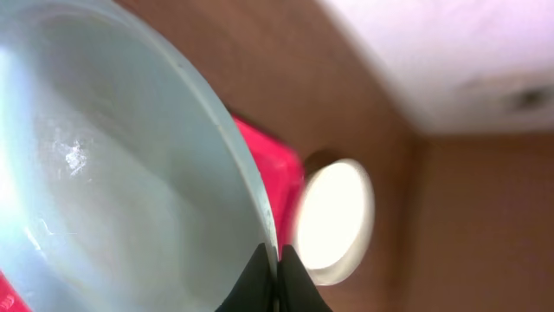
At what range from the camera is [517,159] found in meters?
0.59

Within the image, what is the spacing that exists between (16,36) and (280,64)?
12.03 inches

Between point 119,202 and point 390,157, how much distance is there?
60.2 centimetres

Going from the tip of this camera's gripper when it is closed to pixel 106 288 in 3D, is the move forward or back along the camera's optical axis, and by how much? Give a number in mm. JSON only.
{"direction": "forward", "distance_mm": 38}

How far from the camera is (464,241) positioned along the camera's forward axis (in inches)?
23.65

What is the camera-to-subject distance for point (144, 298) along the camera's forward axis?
4.99 inches

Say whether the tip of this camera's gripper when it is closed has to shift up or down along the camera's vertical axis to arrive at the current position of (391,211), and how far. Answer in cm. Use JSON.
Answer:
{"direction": "down", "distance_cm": 9.3}

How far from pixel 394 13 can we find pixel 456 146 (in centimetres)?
41.7

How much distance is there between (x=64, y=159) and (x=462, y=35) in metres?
0.54

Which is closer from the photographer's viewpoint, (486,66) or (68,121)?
(68,121)

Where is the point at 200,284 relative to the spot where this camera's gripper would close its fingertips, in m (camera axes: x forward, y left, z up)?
(0.020, 0.030, -0.019)

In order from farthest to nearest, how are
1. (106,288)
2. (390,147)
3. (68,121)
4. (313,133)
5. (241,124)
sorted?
(390,147)
(313,133)
(241,124)
(106,288)
(68,121)

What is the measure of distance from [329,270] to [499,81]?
456 millimetres

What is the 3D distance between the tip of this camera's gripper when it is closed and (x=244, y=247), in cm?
1.4

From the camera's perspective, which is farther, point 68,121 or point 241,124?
point 241,124

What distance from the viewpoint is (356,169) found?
508 millimetres

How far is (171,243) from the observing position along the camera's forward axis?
0.12 metres

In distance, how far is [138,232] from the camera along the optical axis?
119 millimetres

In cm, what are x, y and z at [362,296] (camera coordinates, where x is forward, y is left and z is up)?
(53.7, -16.9, -27.3)

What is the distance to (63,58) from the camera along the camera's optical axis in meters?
0.10

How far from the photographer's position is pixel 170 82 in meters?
0.09

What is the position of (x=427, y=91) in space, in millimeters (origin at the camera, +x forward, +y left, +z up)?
(598, -327, 136)

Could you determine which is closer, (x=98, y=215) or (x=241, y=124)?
(x=98, y=215)

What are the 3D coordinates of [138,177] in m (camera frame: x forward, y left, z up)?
(0.110, 0.054, -0.009)

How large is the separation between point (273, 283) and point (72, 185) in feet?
0.33

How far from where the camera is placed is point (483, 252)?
570mm

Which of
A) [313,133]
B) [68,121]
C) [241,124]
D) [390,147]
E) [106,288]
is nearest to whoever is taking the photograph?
[68,121]
